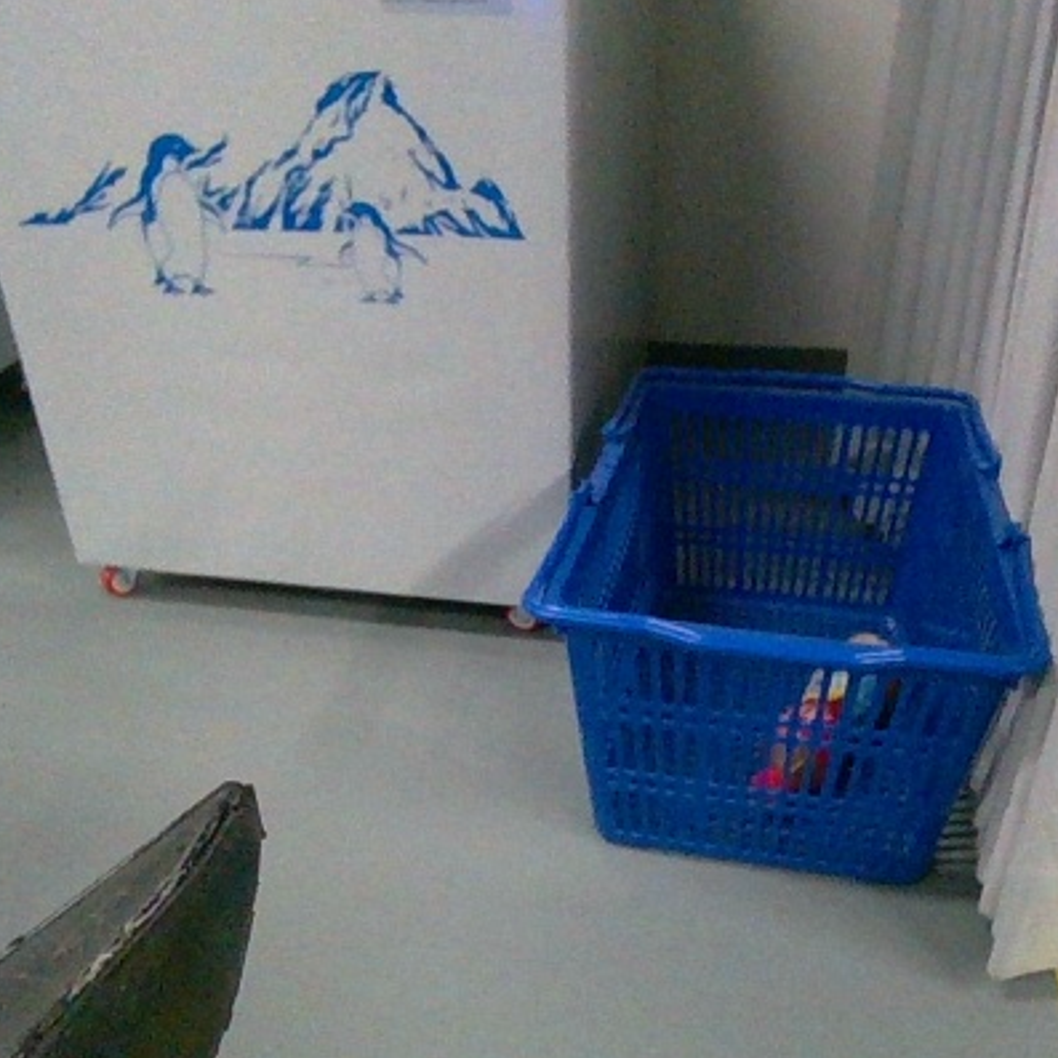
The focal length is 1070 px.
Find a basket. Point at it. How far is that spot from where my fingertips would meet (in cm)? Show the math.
Where the fingertips would meet: at (680, 826), depth ≈ 10.0 cm
Basket: at (760, 521), depth ≈ 104.0 cm
Ahead = object depth - fingertip depth = 104.0 - 10.0 = 94.0 cm
Right of the fingertips ≈ 15.2 cm
Down from the fingertips ≈ -8.9 cm
Distance = √(ahead² + right² + down²) = √(94.0² + 15.2² + (-8.9)²) = 95.6 cm
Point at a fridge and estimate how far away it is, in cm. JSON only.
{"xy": [310, 190], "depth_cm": 80.9}
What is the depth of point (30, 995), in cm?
7.2
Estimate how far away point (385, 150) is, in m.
0.784
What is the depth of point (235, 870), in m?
0.094
